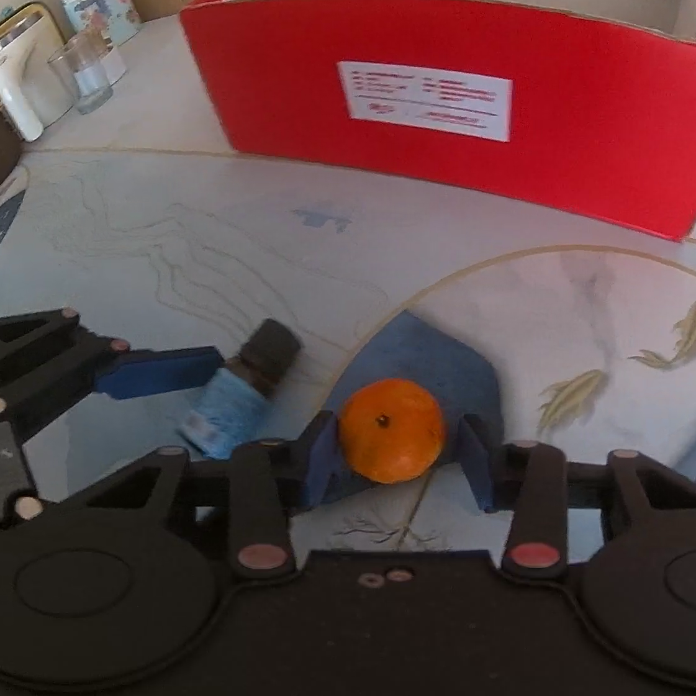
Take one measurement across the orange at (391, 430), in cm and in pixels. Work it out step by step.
Physical size ≈ 3.1 cm
Edges: (375, 382), (408, 480)
Apparent size = sqrt((408 - 375)^2 + (480 - 382)^2) = 103 px
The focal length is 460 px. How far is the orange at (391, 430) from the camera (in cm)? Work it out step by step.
Depth = focal length * physical size / apparent size = 460 * 3.1 / 103 = 13.8 cm
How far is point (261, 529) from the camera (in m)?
0.063
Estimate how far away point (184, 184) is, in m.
0.277
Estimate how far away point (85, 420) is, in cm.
19.2
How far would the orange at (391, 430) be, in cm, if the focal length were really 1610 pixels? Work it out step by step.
Depth = focal length * physical size / apparent size = 1610 * 3.1 / 103 = 48.5 cm
